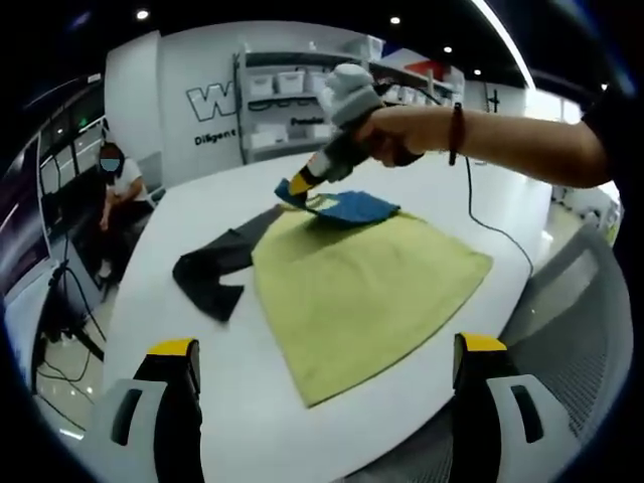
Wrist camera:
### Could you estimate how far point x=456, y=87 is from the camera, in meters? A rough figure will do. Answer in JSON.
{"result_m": 3.16}

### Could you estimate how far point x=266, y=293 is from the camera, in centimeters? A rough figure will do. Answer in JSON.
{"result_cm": 28}

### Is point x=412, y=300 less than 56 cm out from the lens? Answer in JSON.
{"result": true}

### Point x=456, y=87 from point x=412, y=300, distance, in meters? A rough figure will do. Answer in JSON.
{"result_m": 5.32}

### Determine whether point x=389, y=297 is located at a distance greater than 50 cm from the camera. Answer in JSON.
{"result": false}

